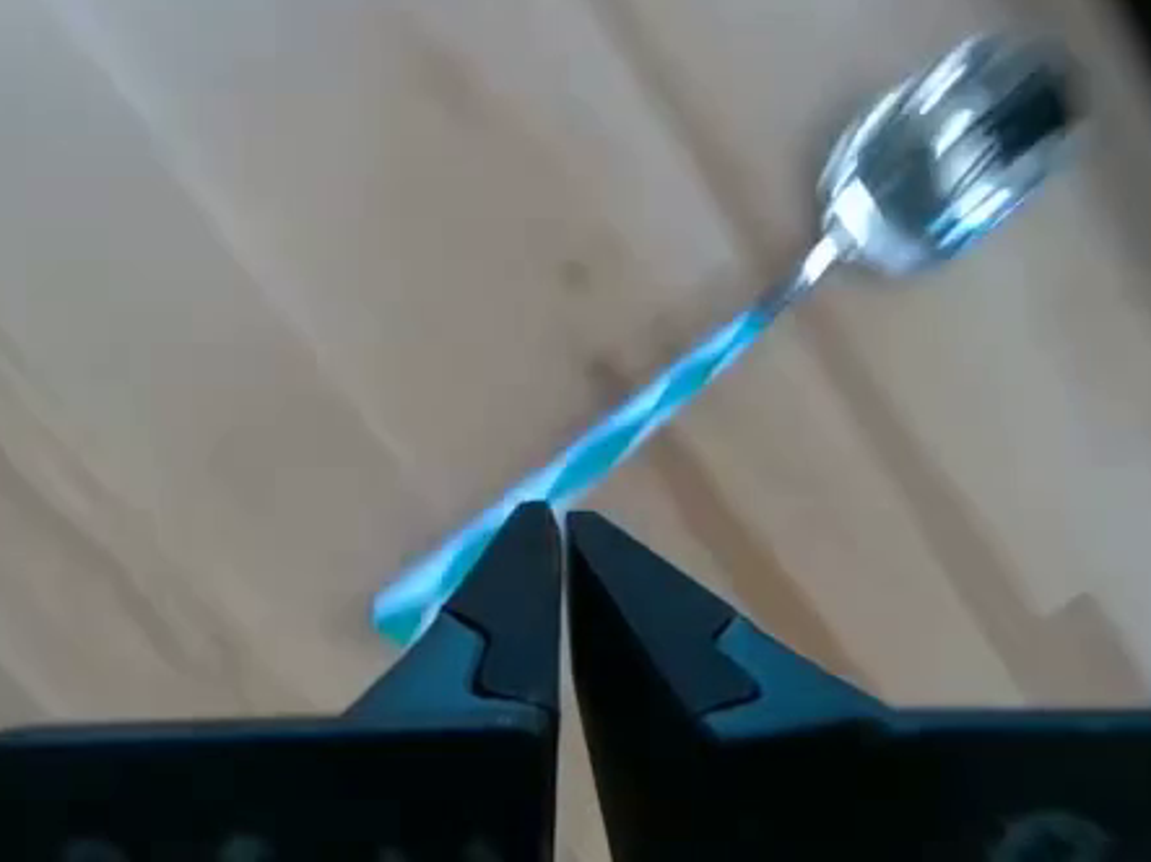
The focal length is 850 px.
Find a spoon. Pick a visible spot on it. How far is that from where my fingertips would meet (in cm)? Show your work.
Where the fingertips would meet: at (581, 538), depth ≈ 10.9 cm
Spoon: at (947, 151), depth ≈ 18.2 cm
Ahead = object depth − fingertip depth = 18.2 − 10.9 = 7.3 cm
Right of the fingertips ≈ 8.6 cm
Down from the fingertips ≈ -7.1 cm
Total distance = √(ahead² + right² + down²) = √(7.3² + 8.6² + (-7.1)²) = 13.3 cm
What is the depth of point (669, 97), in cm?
17.3
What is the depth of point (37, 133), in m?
0.16
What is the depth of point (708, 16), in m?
0.17
